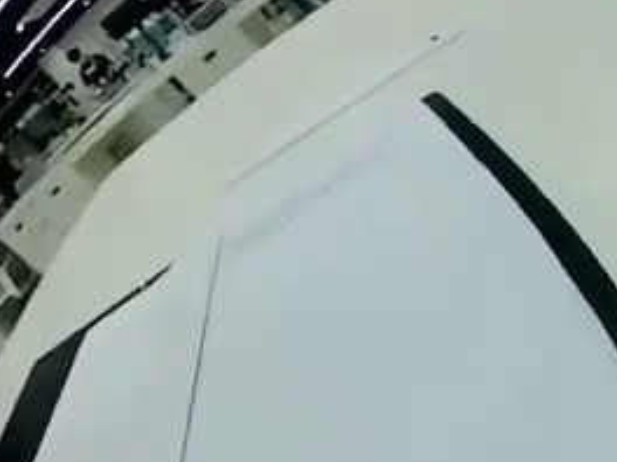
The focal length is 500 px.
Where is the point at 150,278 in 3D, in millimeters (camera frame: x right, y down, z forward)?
(-144, 43, 434)

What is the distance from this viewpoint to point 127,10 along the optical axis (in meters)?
5.253

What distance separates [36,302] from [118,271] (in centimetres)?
28.2

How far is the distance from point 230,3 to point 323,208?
4.200m

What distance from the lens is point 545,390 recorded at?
0.449 feet

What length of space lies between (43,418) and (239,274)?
8.96 inches

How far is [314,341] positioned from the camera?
22.2 cm

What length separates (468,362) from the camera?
163 millimetres

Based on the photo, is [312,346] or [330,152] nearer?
[312,346]

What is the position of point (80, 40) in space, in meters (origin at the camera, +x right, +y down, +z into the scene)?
(-2.657, -2.526, 5.455)

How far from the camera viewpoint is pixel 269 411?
0.666ft

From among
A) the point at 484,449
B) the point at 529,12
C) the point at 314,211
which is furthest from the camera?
the point at 529,12

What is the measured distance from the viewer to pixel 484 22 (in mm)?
408

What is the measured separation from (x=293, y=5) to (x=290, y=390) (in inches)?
184.52

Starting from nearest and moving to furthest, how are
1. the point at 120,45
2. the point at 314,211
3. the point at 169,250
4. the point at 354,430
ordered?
the point at 354,430
the point at 314,211
the point at 169,250
the point at 120,45

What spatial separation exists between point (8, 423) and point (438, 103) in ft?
1.599

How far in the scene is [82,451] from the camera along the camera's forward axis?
273 mm

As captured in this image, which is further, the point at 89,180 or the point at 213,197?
the point at 89,180

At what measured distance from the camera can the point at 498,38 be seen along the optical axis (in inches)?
14.42

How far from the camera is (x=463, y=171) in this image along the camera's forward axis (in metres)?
0.252

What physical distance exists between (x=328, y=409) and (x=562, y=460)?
9.6 cm

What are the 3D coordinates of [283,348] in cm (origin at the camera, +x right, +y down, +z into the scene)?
(-1.1, 5.6, 23.1)

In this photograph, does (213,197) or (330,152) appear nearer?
(330,152)
